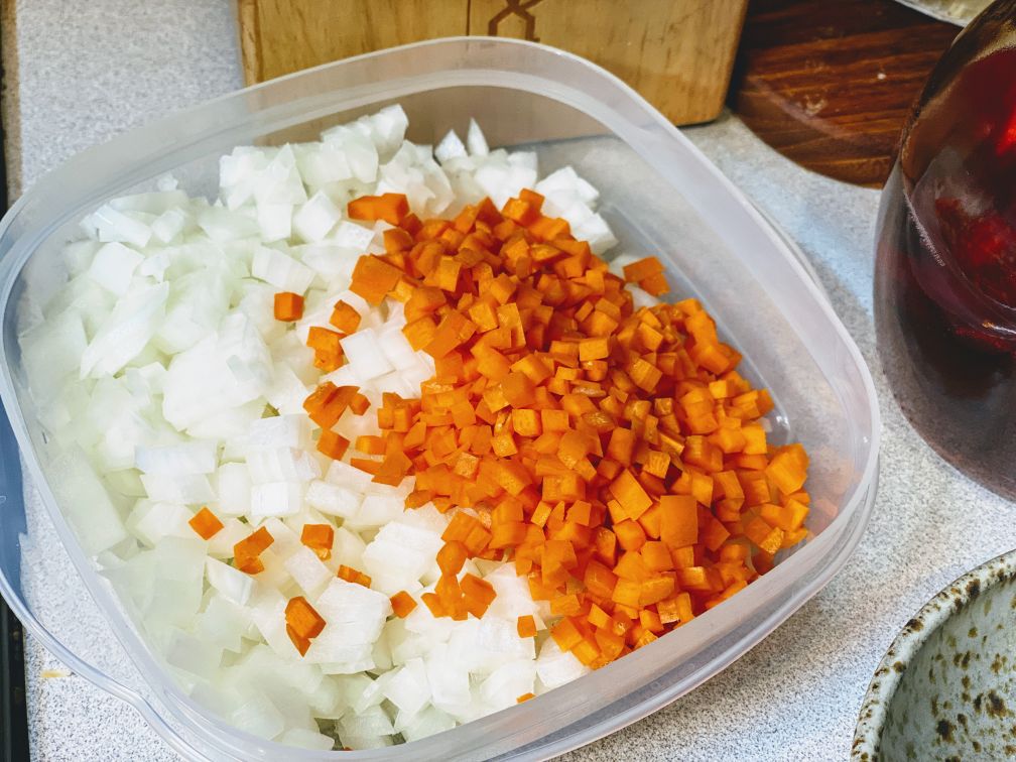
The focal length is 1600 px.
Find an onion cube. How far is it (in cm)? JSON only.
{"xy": [125, 332], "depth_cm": 32.0}
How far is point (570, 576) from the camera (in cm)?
29.9
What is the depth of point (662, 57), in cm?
38.3
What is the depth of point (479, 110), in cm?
37.3
